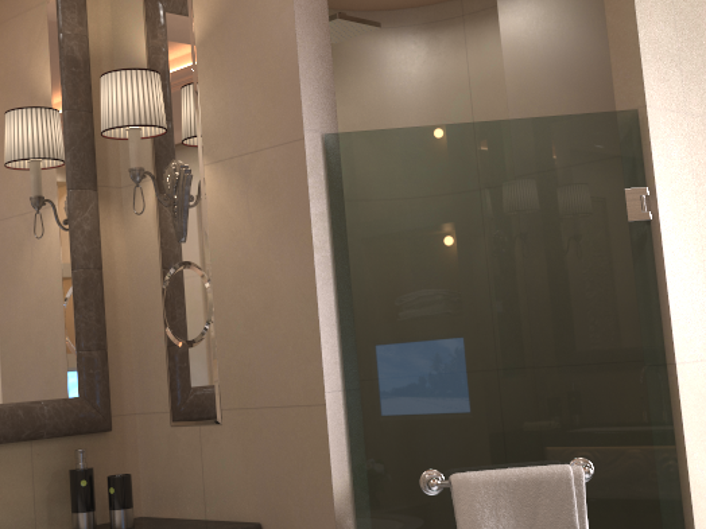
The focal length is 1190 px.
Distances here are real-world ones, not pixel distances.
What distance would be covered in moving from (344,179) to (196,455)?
135 inches

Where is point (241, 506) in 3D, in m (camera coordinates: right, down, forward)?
(-0.28, 0.61, 3.03)

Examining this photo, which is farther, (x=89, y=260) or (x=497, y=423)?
(x=497, y=423)

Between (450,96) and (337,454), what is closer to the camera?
(337,454)

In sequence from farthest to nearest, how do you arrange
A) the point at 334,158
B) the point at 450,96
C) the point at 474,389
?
the point at 474,389 → the point at 334,158 → the point at 450,96

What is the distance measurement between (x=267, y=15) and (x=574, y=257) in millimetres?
3718

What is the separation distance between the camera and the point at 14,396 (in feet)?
9.94

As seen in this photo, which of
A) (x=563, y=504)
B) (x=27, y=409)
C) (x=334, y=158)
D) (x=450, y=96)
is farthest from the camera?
(x=334, y=158)

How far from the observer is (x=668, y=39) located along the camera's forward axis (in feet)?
10.1

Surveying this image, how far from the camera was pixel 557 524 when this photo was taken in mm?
2782

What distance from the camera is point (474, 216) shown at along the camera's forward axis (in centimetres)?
652

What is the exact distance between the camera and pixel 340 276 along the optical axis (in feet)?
18.6

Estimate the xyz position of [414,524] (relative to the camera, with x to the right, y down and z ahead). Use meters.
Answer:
(0.30, 1.29, 5.98)

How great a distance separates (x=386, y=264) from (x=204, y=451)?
131 inches

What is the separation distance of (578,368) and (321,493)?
141 inches

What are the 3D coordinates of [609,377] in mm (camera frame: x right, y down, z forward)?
(1311, 577, 6191)

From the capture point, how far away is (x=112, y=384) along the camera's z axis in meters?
3.28

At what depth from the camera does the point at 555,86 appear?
3.89 m

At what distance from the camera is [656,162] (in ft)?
9.71

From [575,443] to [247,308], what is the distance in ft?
11.4

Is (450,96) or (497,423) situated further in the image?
(497,423)

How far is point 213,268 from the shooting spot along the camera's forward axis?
3.11 metres

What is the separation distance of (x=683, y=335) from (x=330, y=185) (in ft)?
9.98
